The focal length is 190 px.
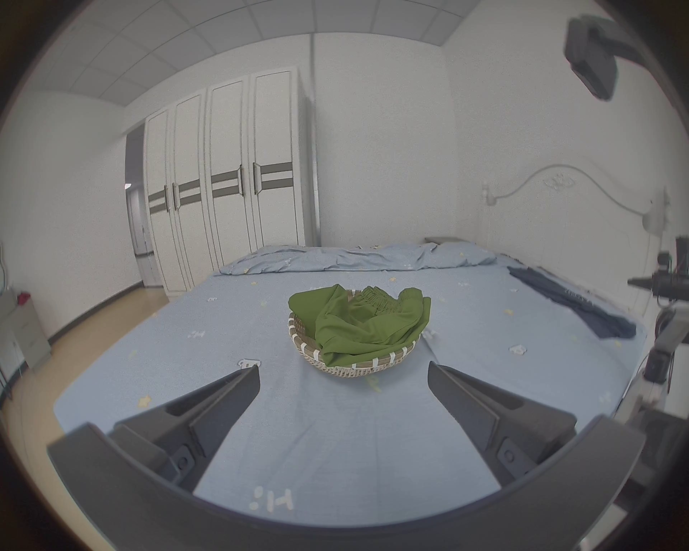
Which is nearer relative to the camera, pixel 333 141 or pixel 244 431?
pixel 244 431

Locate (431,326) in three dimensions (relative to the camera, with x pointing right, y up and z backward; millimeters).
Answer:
(226, -132, -446)

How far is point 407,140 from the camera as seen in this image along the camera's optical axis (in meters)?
1.590

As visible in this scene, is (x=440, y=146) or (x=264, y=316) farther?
(x=440, y=146)

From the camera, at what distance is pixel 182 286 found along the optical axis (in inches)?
58.77

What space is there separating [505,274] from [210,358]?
124.1 centimetres

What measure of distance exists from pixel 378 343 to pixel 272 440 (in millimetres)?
216

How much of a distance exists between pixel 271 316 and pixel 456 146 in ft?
7.807

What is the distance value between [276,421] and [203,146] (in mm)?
1856

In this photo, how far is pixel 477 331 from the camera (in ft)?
1.344

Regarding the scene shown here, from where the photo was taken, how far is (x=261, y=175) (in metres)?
1.222

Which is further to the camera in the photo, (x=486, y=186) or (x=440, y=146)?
(x=440, y=146)

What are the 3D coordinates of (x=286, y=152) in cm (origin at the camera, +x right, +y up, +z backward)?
(-42.1, 90.7, -117.9)

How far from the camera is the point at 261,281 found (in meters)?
0.805

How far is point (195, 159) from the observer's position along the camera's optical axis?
1.117 m

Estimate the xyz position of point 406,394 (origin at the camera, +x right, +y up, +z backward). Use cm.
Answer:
(10.5, -19.9, -27.2)

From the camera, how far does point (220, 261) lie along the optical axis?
4.679 feet

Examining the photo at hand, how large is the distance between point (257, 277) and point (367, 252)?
22.64 inches

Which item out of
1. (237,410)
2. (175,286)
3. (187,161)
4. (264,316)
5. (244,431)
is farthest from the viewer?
(175,286)

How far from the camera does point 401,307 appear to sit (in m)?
0.343

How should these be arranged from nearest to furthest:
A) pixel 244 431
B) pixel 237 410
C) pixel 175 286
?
pixel 237 410, pixel 244 431, pixel 175 286

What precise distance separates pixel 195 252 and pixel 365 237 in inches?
65.28

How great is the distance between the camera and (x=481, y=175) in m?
1.328
